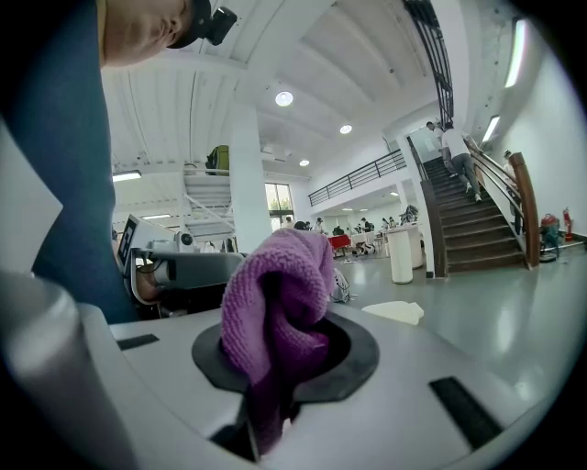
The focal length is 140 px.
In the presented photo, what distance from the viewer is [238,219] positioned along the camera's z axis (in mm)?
1022

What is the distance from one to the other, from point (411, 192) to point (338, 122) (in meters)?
4.61

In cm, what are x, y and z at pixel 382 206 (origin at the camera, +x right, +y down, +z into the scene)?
(507.0, -146.1, 699.8)

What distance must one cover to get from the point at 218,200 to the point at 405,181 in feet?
21.53

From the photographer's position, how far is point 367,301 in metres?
1.42

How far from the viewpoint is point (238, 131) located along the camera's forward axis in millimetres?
1075

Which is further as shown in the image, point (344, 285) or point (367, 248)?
point (367, 248)

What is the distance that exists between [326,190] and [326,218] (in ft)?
5.35

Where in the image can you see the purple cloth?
(275, 294)

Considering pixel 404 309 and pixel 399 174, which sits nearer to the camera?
pixel 404 309

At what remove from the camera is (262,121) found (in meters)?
4.54

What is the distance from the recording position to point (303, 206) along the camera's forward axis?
329.38 inches

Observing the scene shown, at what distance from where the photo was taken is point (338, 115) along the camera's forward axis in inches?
180.10

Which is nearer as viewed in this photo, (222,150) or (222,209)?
(222,150)

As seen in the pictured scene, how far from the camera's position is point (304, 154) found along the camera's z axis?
693.5 centimetres

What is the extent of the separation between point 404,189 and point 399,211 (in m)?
1.64

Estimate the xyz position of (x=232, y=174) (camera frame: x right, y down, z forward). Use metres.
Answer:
(-0.504, -0.479, 1.064)

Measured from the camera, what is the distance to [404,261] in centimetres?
154.3
